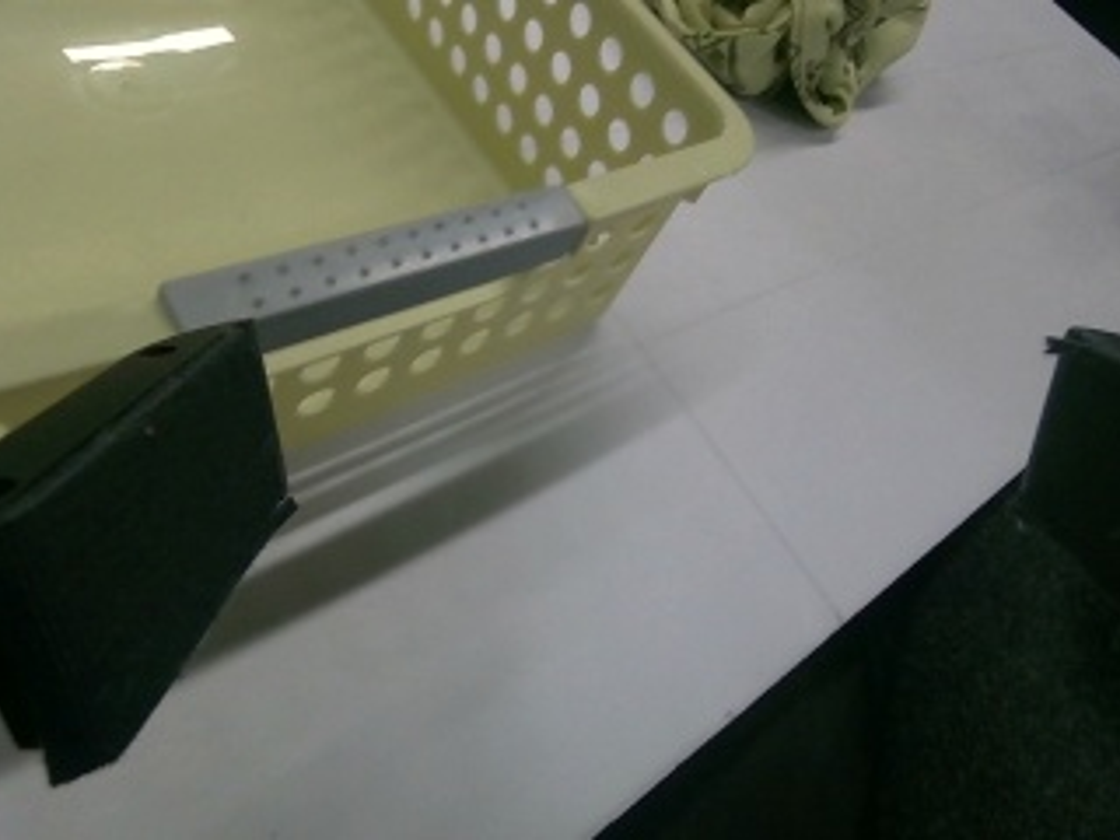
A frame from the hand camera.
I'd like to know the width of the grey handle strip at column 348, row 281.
13 millimetres
